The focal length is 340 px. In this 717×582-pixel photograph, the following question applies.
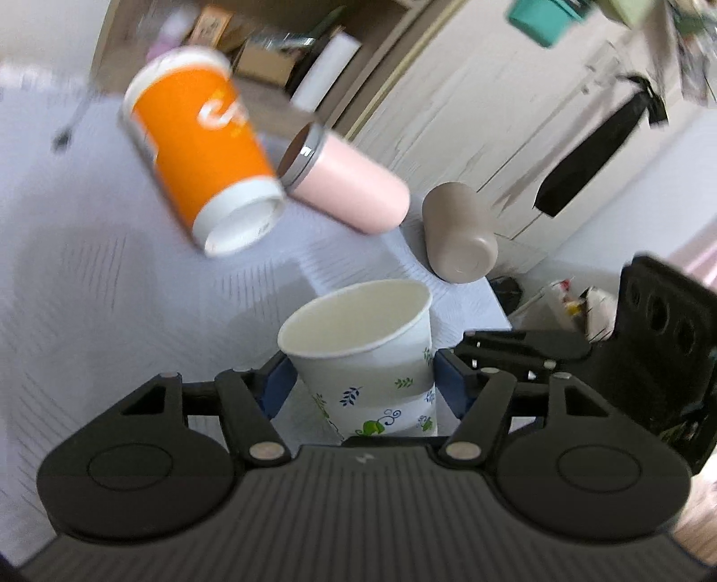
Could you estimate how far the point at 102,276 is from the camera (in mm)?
140

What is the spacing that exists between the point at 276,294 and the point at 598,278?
1396 millimetres

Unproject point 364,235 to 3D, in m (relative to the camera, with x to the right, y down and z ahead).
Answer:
(0.002, -0.039, 0.312)

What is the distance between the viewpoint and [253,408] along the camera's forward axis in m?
0.076

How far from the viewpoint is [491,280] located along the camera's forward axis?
4.336 ft

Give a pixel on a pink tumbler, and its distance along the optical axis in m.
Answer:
(345, 188), 0.259 m

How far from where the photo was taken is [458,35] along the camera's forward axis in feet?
1.448

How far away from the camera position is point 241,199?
0.163 meters

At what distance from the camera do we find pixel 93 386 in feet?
0.356

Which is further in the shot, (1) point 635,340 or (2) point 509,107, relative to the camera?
(2) point 509,107

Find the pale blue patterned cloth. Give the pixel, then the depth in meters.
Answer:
(90, 291), 0.131 meters

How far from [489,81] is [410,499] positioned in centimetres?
68.2

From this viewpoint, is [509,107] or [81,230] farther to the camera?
[509,107]

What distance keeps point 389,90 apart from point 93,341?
1.849 ft

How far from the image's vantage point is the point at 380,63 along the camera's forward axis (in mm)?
525

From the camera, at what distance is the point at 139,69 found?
0.395m

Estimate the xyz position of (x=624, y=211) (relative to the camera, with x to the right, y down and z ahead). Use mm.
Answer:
(1084, -271, 1059)

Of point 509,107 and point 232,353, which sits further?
point 509,107

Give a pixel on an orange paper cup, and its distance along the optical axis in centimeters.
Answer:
(202, 148), 16.3 centimeters

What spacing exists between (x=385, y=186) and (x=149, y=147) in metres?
0.188

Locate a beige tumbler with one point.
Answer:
[462,237]
